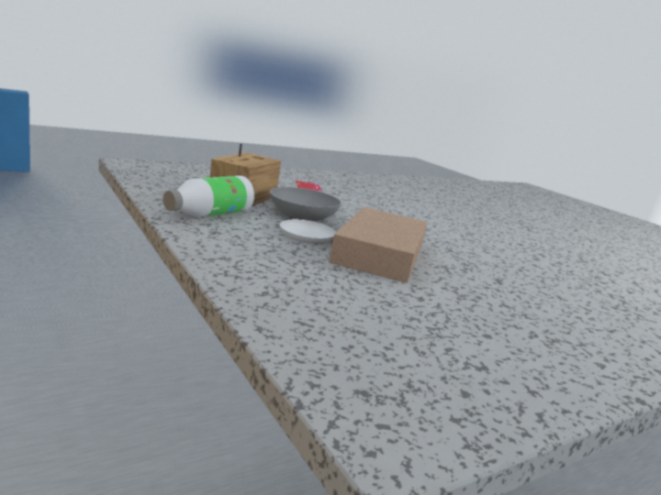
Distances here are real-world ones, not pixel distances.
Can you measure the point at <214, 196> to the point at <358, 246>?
About 9.5in.
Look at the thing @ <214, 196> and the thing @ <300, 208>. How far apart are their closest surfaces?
About 1.5in.
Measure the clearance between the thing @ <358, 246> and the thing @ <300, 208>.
About 1.7in.
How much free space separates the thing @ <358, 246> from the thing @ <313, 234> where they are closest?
About 0.7in.
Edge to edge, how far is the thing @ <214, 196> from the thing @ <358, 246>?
About 6.6in.
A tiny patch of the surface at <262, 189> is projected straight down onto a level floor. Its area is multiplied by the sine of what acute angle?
About 0°.
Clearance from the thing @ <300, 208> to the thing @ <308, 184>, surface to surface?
About 5.3in.
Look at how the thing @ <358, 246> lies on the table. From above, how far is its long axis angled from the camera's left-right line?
About 74°.
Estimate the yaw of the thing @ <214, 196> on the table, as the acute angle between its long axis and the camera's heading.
About 34°.
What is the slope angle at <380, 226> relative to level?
About 0°.
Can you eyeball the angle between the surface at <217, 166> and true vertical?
About 0°.
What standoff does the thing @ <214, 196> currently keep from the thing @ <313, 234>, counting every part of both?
About 2.8in.
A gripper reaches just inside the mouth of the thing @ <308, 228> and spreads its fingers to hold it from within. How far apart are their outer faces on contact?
About 3.3in.
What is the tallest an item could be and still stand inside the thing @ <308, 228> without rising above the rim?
About 0.4in.
